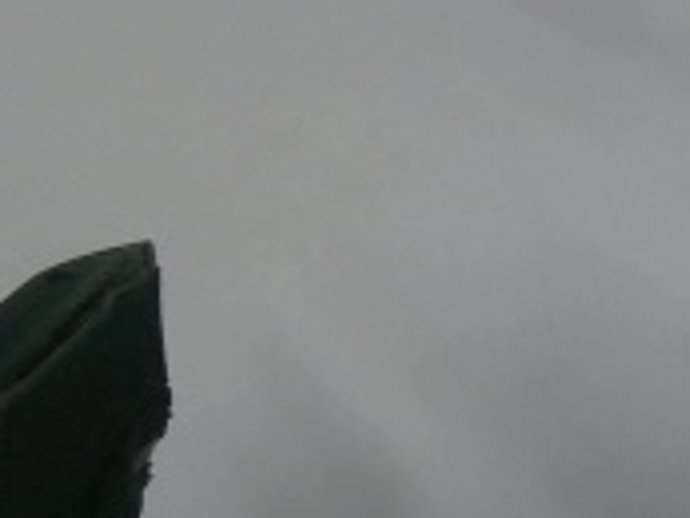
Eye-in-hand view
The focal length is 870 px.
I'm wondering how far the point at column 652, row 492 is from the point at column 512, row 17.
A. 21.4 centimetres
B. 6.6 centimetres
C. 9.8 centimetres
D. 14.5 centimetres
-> D
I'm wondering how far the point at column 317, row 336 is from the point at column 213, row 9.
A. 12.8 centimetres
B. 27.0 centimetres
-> A
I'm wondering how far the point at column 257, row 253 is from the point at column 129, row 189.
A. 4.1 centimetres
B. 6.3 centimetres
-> A
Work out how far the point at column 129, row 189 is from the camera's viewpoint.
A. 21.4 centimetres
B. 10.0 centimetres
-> A
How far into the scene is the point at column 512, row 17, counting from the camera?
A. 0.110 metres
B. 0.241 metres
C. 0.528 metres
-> B
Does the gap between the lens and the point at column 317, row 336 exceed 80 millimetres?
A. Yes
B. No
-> A
